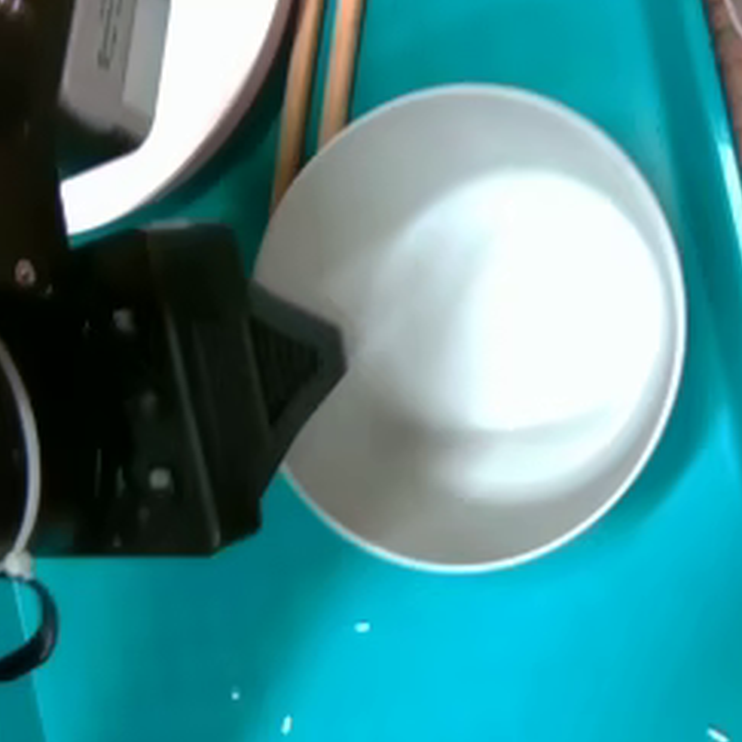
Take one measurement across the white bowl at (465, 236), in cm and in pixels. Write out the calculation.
Actual size ~ 12.7 cm
Opposite edges: (437, 89), (514, 562)
Apparent size = sqrt((514 - 437)**2 + (562 - 89)**2) = 479 px
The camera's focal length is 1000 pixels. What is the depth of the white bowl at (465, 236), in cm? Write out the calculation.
Depth = focal length * actual size / apparent size = 1000 * 12.7 / 479 = 26.5 cm
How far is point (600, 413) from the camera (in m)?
0.28
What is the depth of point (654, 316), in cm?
26.8
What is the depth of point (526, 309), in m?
0.28
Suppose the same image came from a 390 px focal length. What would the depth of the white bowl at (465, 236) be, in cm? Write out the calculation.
Depth = focal length * actual size / apparent size = 390 * 12.7 / 479 = 10.3 cm
